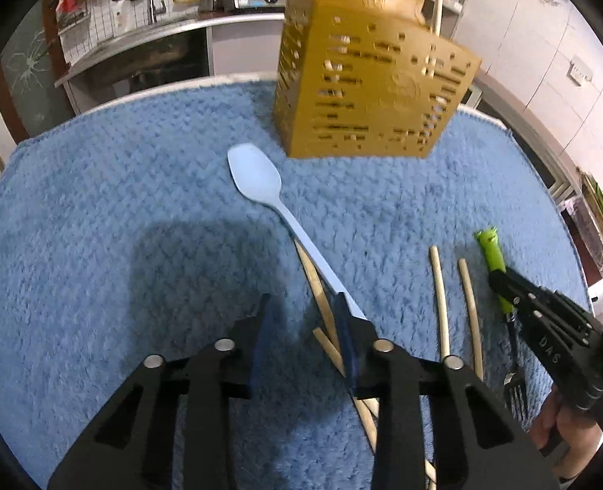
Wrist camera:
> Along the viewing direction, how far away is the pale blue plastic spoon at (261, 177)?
Somewhere near 16.5 centimeters.
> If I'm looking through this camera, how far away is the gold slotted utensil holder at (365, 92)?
13.9 centimeters or so.
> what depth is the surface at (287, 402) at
I'd estimate 10.7 centimeters.
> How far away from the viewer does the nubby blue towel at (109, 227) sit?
13.7 centimeters from the camera.
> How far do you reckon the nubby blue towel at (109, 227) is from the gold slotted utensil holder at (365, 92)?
They're about 21.1 centimeters apart.
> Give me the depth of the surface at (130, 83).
88.4 centimeters, roughly.
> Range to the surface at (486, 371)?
The camera is 12.3 centimeters from the surface at (486, 371).
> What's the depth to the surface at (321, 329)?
Its depth is about 12.8 centimeters.
